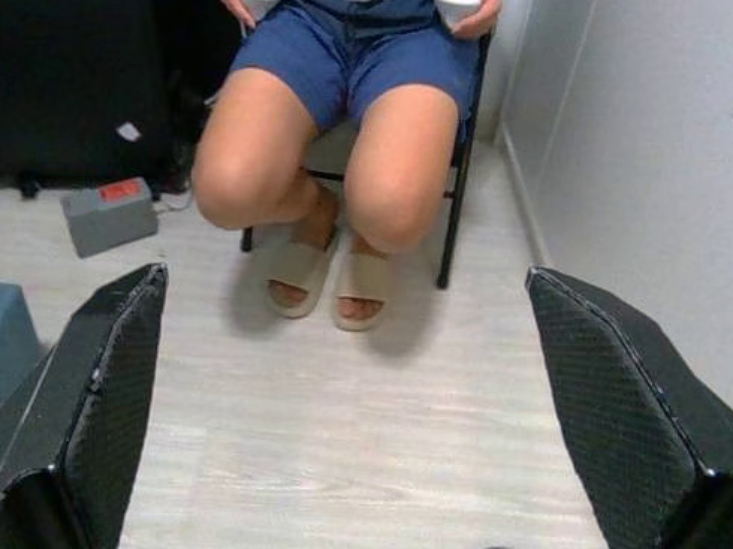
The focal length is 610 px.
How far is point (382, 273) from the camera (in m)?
1.142
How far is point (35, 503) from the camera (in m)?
0.067
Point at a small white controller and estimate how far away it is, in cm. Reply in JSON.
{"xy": [454, 3], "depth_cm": 85.8}
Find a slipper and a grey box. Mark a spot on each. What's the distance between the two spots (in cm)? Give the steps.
Slipper: pixel (364, 274), depth ≈ 113.0 cm
Grey box: pixel (111, 214), depth ≈ 122.5 cm
Offset in the image plane ≈ 51.4 cm
Depth offset = 122.5 − 113.0 = 9.5 cm
Straight-line distance = √(offset in the image plane² + depth offset²) = √(51.4² + 9.5²) = 52.3 cm
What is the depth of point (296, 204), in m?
1.044
